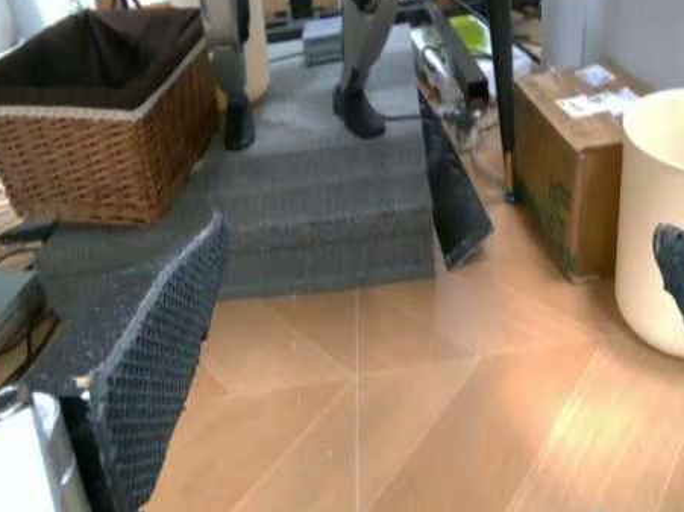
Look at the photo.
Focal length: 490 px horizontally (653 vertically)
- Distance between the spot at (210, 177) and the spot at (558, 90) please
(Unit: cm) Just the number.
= 75.8
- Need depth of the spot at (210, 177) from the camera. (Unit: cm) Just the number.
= 112.4
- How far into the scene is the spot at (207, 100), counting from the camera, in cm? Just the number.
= 123.5
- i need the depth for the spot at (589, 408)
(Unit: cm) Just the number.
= 68.2
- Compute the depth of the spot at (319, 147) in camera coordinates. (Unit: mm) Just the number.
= 1145
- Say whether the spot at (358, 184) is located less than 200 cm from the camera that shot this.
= Yes
